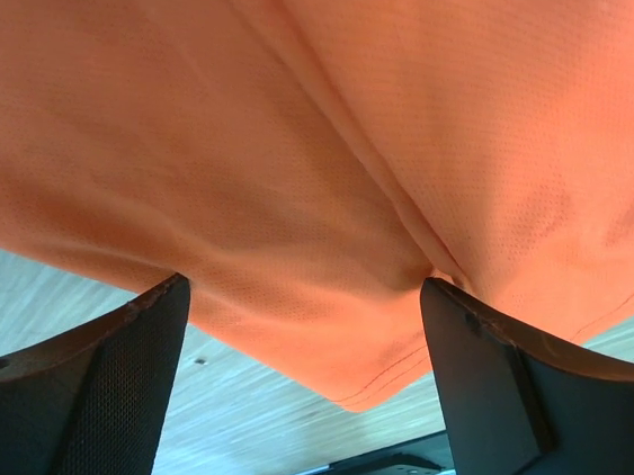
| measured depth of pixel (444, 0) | 83 millimeters |
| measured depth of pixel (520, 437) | 81 millimeters |
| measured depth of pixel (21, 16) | 81 millimeters |
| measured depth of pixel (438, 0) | 83 millimeters |
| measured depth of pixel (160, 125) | 103 millimeters |
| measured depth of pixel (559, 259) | 149 millimeters |
